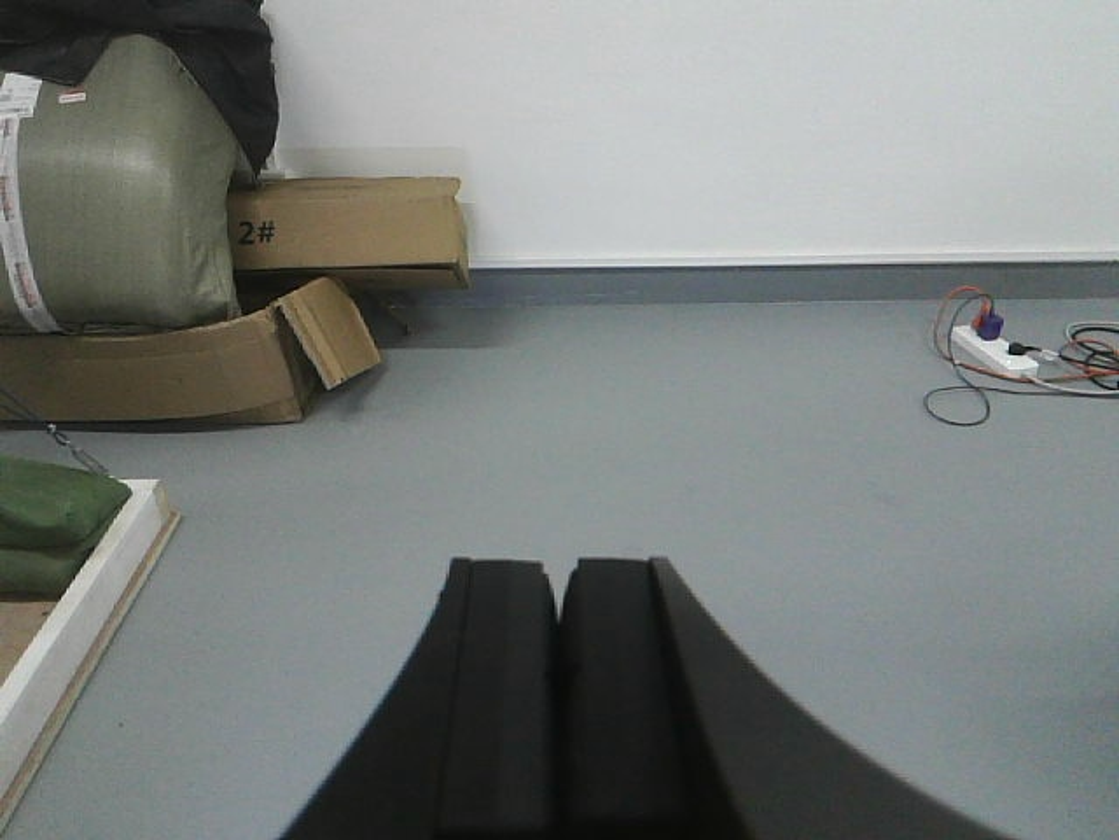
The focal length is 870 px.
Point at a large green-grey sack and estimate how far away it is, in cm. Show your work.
Position in the image: (126, 167)
Edges: (130, 35), (130, 329)
Size in the image = 329 - 35 = 294 px
Actual size ~ 58.5 cm
Depth = focal length * actual size / size in the image = 870 * 58.5 / 294 = 173.1 cm
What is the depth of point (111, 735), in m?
1.18
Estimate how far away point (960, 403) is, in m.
1.86
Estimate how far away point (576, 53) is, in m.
1.97
